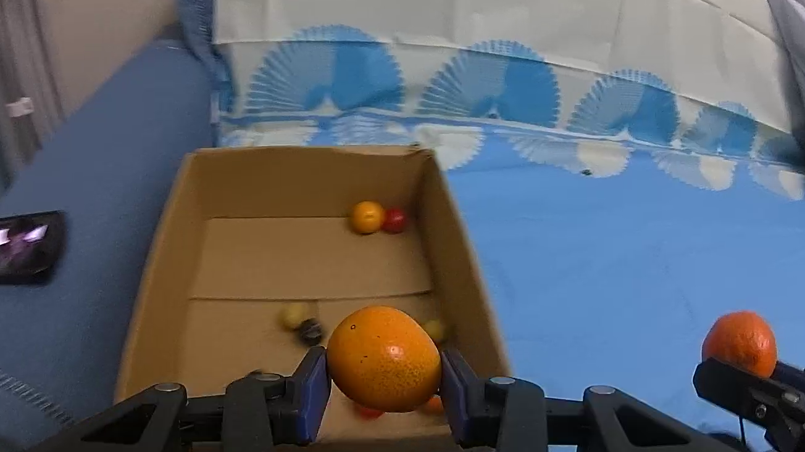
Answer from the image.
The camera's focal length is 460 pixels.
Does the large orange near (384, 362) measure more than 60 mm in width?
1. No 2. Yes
1
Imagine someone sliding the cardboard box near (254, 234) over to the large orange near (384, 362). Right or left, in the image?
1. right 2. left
1
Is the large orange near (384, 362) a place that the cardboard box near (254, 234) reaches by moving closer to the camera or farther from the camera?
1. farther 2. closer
2
